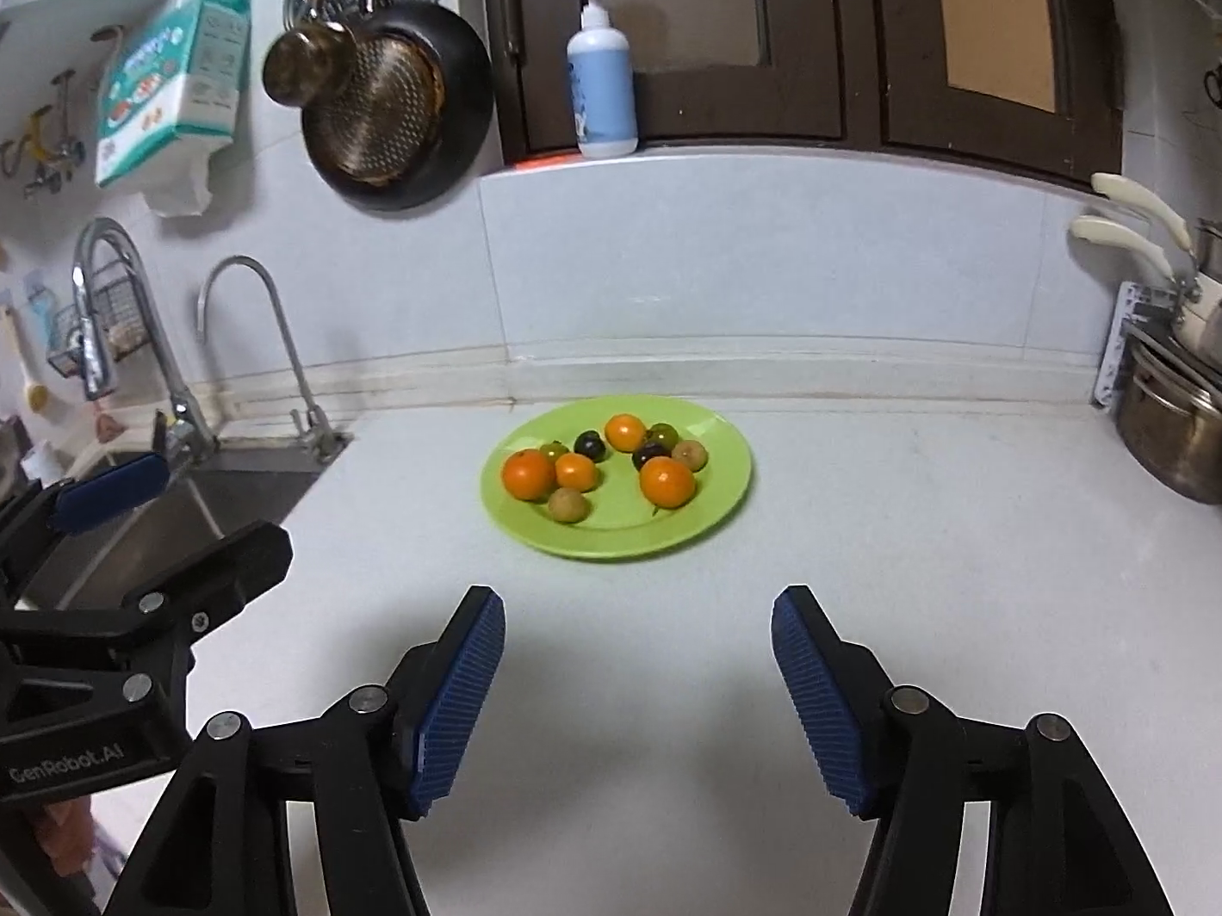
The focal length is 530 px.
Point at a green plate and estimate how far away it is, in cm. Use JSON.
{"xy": [623, 526], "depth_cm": 38.3}
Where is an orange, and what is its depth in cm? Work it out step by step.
Position in the image: (666, 479)
Endpoints: (646, 462), (686, 502)
Span in the image = √((686 - 646)² + (502 - 462)²) = 57 px
True span ≈ 4.1 cm
Depth = focal length × true span / span in the image = 530 × 4.1 / 57 = 38.1 cm
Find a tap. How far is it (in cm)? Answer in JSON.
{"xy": [192, 436], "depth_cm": 55.6}
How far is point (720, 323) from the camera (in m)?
0.52
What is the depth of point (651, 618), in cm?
31.8
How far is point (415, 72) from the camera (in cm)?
35.5
